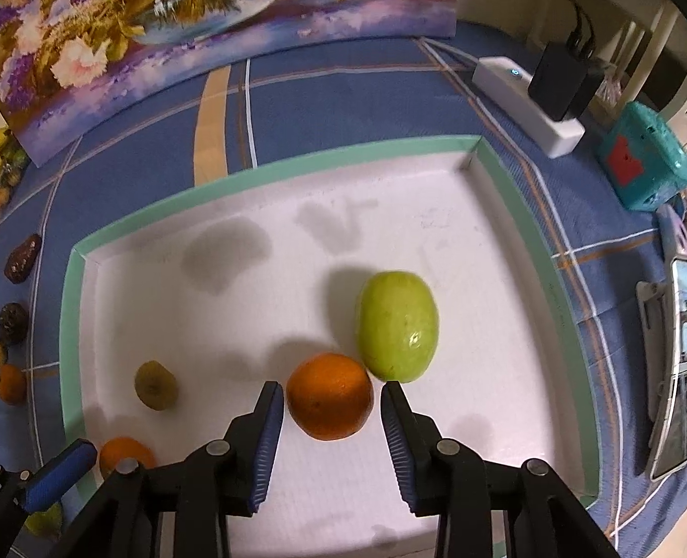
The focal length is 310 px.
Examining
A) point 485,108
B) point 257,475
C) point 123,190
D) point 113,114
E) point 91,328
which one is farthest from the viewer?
point 113,114

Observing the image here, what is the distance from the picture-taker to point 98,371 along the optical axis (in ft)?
0.501

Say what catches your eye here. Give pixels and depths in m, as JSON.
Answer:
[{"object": "green fruit", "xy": [397, 325], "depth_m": 0.123}]

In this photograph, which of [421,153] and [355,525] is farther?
[421,153]

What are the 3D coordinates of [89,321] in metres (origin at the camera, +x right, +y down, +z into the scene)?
(-0.178, 0.025, 0.161)

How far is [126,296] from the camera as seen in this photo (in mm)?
171

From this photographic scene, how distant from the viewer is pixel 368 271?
171 millimetres

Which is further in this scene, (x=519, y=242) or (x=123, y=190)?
(x=123, y=190)

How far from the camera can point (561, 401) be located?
13.5cm

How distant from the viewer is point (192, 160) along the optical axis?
20.5 centimetres

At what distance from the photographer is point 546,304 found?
0.148 m

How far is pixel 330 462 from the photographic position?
0.134 metres

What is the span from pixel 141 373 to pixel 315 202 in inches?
5.65

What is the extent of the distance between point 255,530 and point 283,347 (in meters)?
0.106

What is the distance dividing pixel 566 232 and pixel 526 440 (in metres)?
0.145

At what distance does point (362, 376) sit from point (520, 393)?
0.315 feet

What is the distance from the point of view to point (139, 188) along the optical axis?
0.664ft

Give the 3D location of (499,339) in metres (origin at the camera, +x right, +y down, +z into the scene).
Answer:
(0.088, 0.032, 0.155)
